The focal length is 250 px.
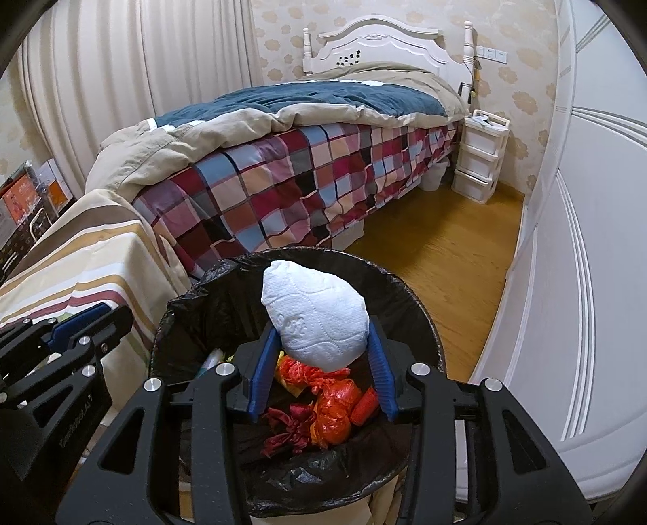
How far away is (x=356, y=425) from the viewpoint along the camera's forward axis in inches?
8.28

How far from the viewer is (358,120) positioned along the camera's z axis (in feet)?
2.021

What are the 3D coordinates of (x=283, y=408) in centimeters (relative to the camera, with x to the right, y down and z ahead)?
(-4.7, 17.2, 24.9)

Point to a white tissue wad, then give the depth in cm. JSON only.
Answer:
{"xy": [319, 315], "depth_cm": 10.1}

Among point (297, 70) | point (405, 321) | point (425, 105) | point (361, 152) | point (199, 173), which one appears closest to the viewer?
point (405, 321)

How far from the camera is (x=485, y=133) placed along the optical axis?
1091 millimetres

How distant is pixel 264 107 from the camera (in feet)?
1.561

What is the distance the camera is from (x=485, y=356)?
607 mm

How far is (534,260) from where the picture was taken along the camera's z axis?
1.822ft

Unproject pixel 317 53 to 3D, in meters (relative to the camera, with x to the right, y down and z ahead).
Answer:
(-0.061, -1.953, 1.750)

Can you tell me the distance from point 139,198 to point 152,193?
1.05 inches

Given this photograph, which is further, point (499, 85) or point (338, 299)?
point (499, 85)

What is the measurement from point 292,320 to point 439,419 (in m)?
0.068

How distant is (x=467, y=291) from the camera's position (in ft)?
2.944

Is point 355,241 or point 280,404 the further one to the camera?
point 355,241

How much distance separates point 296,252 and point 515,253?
126.9 centimetres

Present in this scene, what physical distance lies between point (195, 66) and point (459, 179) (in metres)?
2.193

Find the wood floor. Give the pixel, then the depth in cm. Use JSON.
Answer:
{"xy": [437, 242], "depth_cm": 112.0}

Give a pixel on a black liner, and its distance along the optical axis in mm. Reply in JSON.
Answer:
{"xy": [307, 252], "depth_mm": 287}

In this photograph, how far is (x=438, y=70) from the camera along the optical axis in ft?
4.020
